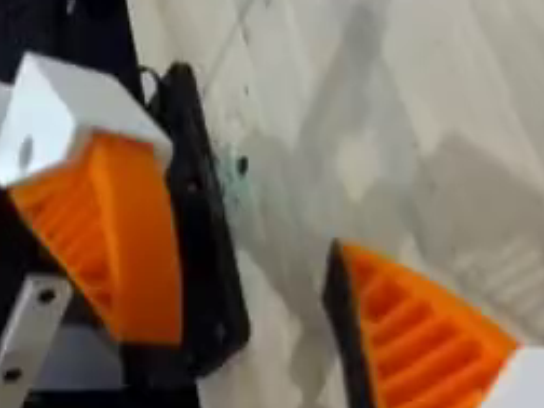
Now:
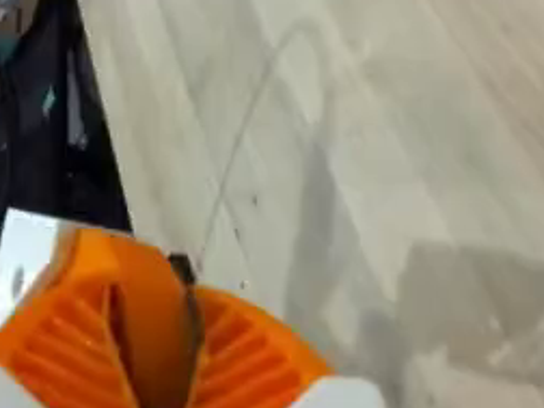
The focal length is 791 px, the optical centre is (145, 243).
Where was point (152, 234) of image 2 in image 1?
[153, 44]
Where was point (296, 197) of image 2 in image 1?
out of view
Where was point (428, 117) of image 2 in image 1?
out of view
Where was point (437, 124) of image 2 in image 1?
out of view
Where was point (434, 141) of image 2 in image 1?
out of view
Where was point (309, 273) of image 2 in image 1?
[320, 71]
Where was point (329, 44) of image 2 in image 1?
out of view
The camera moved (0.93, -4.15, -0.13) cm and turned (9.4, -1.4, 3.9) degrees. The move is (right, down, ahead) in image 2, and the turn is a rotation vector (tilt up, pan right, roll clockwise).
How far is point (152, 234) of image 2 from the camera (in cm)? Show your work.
In image 1: (153, 44)
Lens distortion: small
Corrected for the turn = (153, 44) rotated by (-9.4, 1.4, -3.9) degrees = (163, 177)
Disparity in y = 177 - 234 = -57 px
Pixels from centre = 177 - 243 = -66 px
Depth = (focal length * move down - pixels from centre * move ahead) / disparity = (791 * (-4.15) - (-66) * (-0.13)) / (-57) = (-3282.65 - 8.58) / (-57) = -3291.23 / (-57) = 57.7 cm
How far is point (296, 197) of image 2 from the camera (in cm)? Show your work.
In image 1: out of view, so can't triangulate
Estimated depth ≈ 41.7 cm
